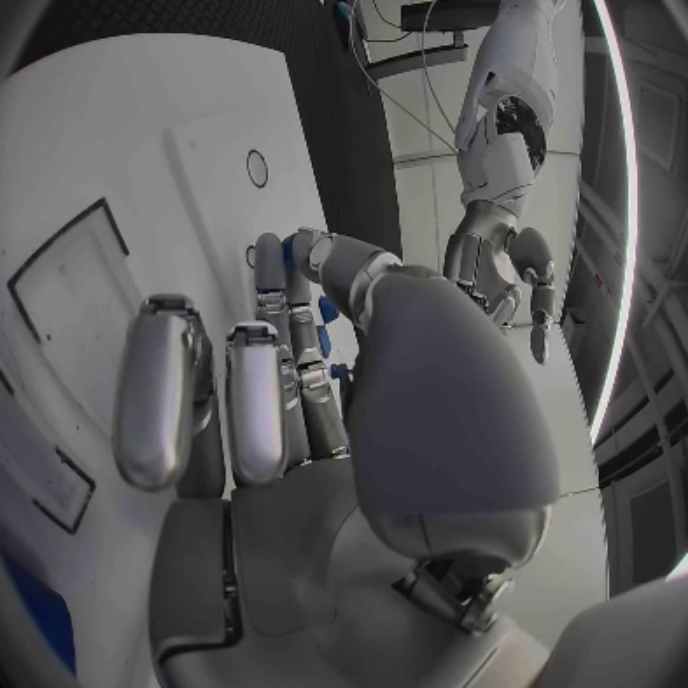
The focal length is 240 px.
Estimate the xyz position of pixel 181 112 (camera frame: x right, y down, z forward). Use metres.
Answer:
(-0.087, -0.095, 0.081)

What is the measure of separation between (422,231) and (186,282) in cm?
129.0

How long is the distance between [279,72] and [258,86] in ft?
0.152

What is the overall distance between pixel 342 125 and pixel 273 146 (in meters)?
0.239

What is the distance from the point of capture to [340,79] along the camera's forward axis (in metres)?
0.317

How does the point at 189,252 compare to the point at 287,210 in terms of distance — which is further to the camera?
the point at 287,210

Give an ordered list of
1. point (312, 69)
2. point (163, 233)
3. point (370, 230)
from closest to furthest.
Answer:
point (163, 233) < point (312, 69) < point (370, 230)

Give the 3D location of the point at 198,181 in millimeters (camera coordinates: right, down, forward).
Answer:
(-78, -68, 99)

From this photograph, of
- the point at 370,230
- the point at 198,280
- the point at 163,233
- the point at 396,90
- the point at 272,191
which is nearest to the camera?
the point at 163,233

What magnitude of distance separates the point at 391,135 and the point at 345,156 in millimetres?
955

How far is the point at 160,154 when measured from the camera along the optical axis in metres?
0.076

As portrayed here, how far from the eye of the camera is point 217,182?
11.1 centimetres

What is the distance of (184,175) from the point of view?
0.298 feet

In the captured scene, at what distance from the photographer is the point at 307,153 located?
8.29 inches

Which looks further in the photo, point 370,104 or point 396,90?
point 396,90

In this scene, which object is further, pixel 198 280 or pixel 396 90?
pixel 396 90

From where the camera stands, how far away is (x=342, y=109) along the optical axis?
325mm

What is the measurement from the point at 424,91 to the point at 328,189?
1158mm

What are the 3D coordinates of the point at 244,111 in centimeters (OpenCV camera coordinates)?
(-7.1, -12.8, 12.3)

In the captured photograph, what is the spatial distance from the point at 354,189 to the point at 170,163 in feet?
1.127

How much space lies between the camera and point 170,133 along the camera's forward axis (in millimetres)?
79

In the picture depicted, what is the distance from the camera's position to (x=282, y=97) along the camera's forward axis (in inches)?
6.40

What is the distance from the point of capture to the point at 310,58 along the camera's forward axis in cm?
21.2
